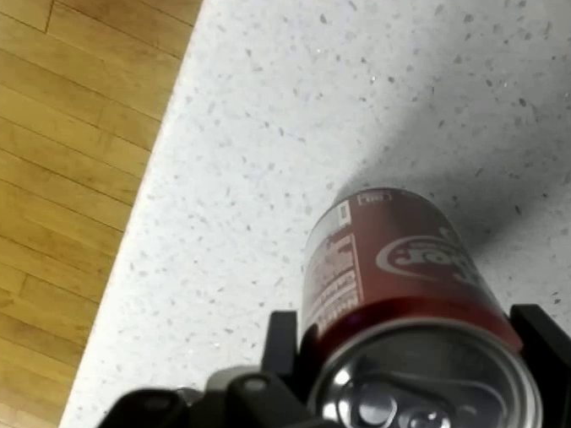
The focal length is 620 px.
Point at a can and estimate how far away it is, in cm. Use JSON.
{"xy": [410, 344], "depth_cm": 13.7}
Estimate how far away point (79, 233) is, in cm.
119.3
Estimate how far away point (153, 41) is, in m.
1.037
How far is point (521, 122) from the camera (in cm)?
21.9
